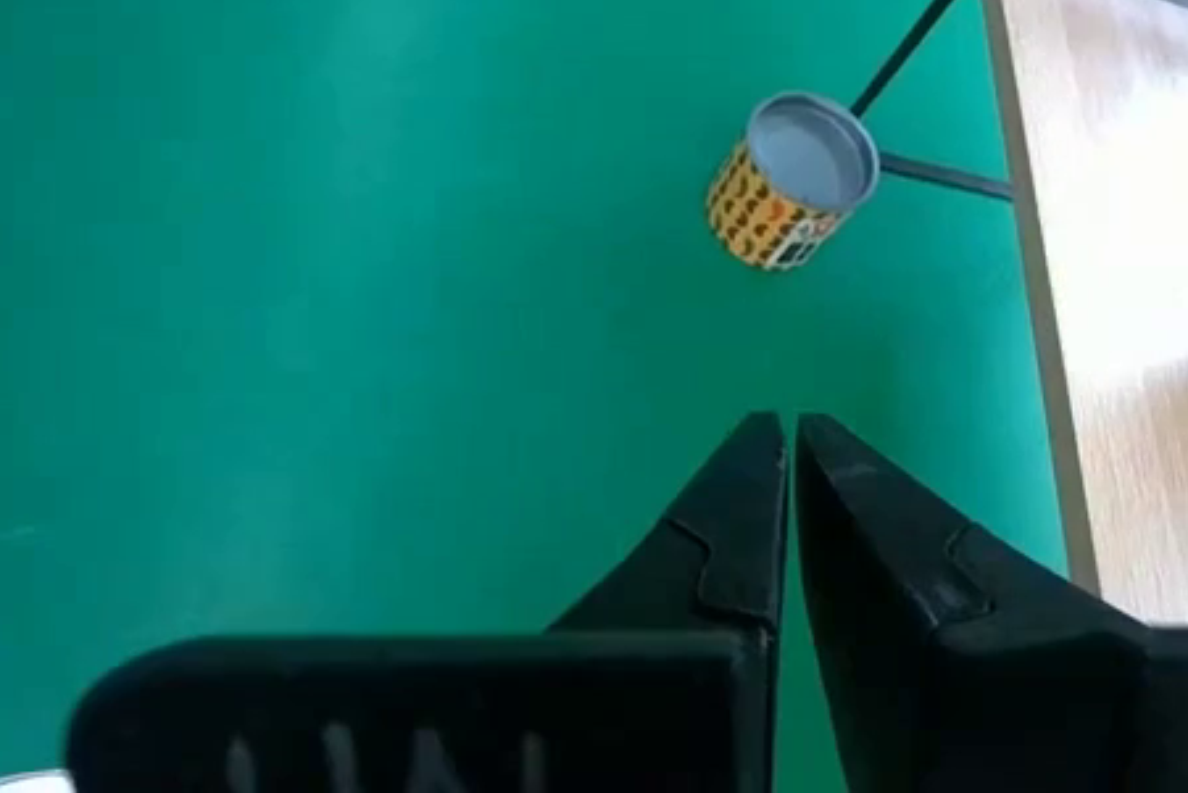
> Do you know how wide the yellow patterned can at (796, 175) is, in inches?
2.2 inches
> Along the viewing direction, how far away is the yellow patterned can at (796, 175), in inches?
14.8 inches
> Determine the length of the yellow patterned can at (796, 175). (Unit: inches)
3.3 inches
